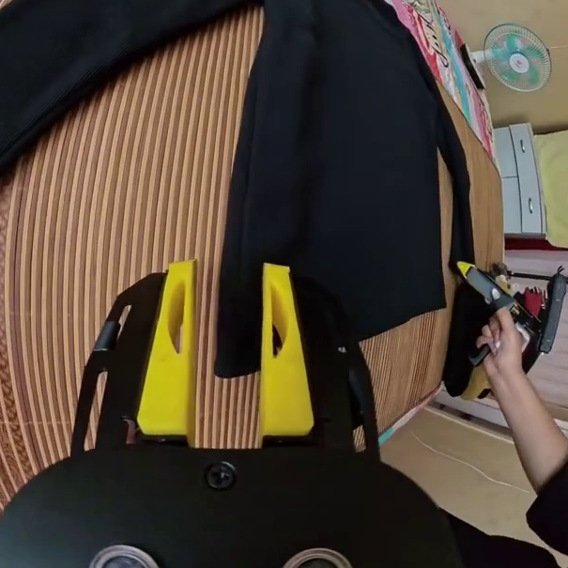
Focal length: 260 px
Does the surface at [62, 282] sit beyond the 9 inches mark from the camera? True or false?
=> False
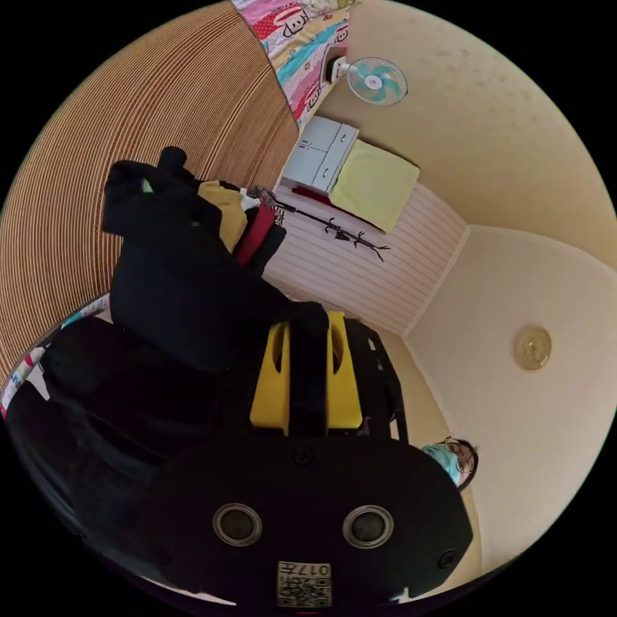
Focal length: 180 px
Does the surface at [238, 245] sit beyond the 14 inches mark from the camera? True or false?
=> True
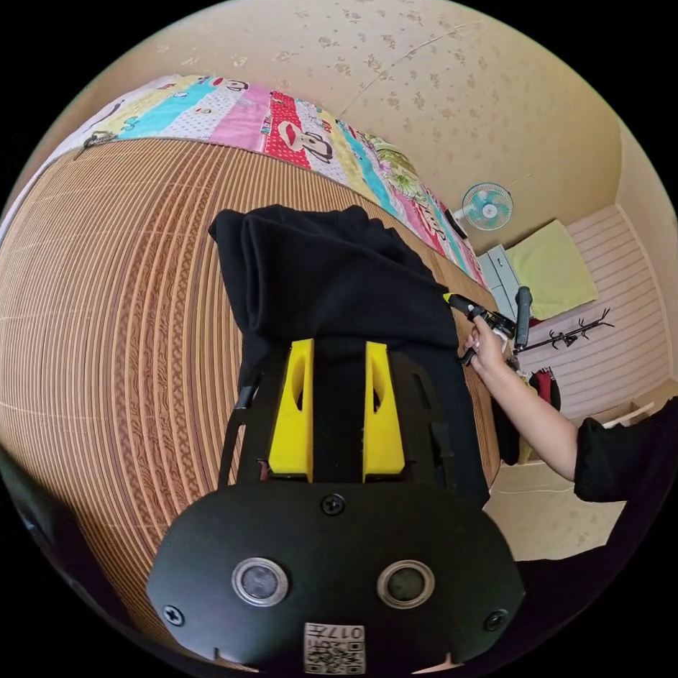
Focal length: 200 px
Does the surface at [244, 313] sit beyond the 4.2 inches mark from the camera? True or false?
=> True
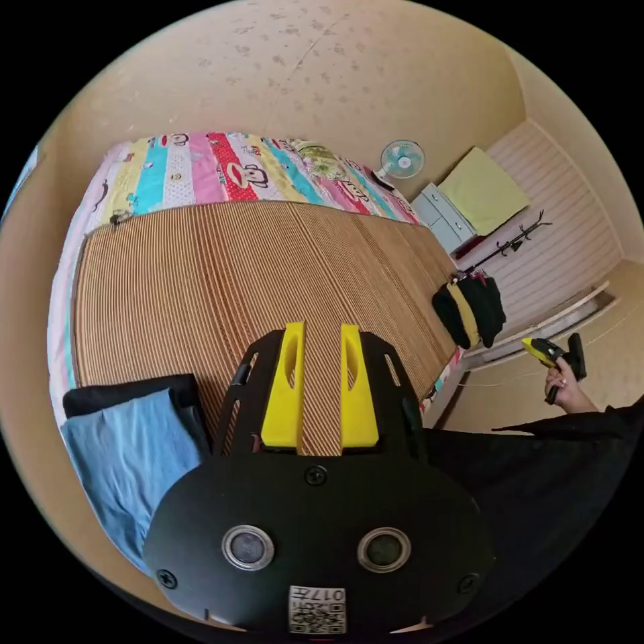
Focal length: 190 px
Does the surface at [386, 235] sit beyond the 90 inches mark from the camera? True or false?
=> False
